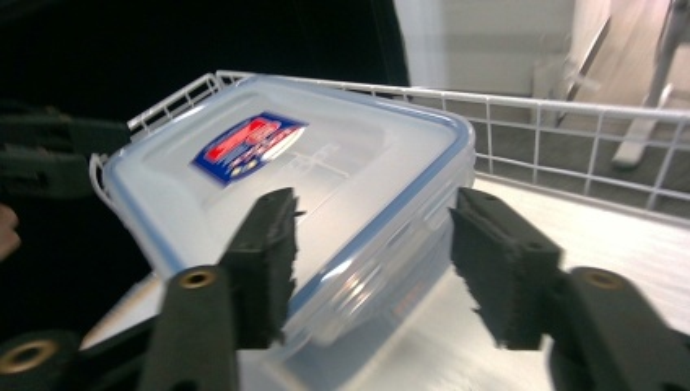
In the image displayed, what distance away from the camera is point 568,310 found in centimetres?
6.2

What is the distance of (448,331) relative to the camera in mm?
335

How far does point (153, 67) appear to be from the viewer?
1.073m

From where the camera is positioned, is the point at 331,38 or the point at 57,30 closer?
the point at 57,30

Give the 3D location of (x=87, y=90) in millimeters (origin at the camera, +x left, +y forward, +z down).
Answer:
(707, 964, -288)

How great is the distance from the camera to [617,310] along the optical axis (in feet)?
0.188

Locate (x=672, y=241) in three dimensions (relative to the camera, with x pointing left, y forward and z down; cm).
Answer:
(-32.2, 34.5, 4.6)

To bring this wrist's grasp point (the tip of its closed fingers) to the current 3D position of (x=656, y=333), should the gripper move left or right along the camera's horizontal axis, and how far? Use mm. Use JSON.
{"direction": "right", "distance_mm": 38}

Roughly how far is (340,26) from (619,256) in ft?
4.108

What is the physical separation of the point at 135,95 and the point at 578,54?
1597mm

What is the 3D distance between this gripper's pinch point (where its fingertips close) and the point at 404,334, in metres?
0.272

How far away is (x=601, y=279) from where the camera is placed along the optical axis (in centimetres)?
6.4

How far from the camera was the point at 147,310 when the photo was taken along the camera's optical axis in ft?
1.623

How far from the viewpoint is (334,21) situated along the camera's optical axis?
1.346 metres

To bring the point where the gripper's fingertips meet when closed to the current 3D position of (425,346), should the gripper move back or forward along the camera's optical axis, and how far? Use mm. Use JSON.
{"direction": "forward", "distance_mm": 219}

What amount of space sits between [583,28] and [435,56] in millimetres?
606

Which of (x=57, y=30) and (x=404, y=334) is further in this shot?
(x=57, y=30)

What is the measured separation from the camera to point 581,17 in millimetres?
1288

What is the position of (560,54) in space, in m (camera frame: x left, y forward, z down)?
(-0.850, 1.380, -0.552)

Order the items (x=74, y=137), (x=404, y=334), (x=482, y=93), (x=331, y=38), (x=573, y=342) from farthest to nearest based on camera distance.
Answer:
(x=482, y=93) > (x=331, y=38) > (x=404, y=334) > (x=74, y=137) > (x=573, y=342)

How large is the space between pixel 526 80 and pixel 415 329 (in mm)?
1523

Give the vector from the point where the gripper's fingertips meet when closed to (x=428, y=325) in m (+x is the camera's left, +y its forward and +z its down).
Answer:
(-0.074, 0.232, 0.120)

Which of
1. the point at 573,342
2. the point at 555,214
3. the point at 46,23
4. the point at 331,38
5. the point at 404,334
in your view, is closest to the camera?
the point at 573,342

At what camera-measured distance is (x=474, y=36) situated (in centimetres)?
153.4

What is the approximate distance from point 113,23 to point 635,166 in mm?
1664

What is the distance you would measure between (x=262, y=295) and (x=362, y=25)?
139.7cm

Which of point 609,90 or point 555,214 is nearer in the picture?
point 555,214
